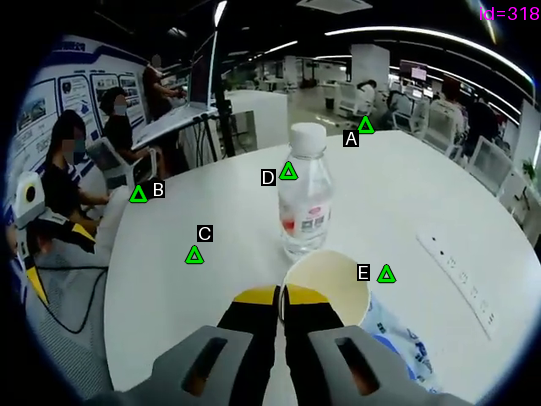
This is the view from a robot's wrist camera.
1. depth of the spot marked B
approximately 380 millimeters
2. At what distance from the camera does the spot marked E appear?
approximately 208 millimeters
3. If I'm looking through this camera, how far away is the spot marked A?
approximately 2745 millimeters
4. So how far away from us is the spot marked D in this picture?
approximately 162 millimeters
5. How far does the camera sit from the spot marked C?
approximately 256 millimeters
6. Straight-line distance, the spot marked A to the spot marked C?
approximately 3413 millimeters
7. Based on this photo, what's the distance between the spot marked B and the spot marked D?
approximately 453 millimeters
